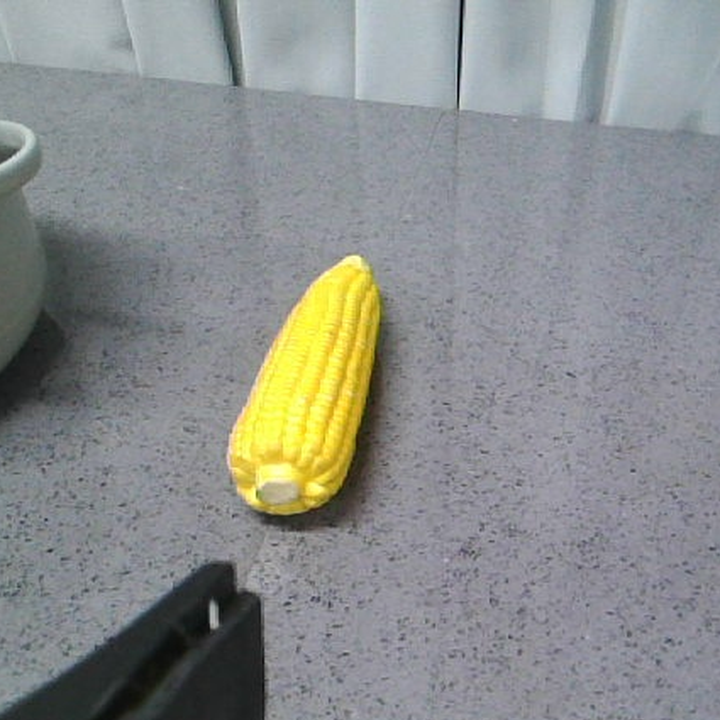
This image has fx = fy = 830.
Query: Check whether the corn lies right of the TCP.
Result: Nope.
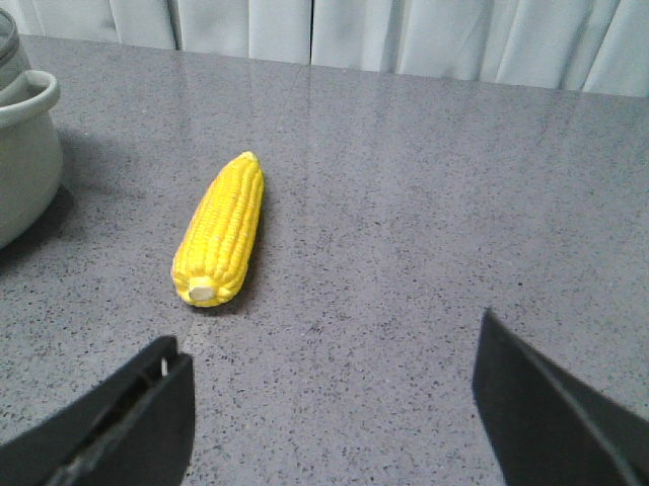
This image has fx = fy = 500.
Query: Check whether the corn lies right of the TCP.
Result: Nope.
